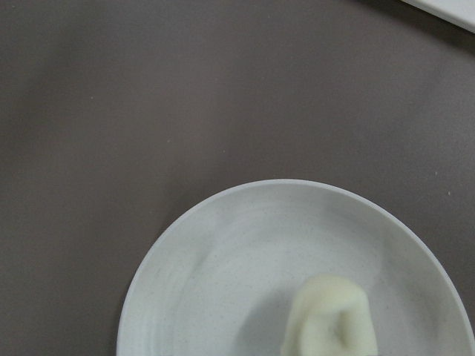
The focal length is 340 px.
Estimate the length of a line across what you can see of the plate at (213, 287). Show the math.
Physical size ~ 17.3 cm
Edge pixels: (139, 267), (441, 267)
Apparent size = 441 - 139 = 302 px
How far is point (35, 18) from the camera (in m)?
0.307
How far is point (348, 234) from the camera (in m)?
0.212
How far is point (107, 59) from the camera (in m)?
0.284
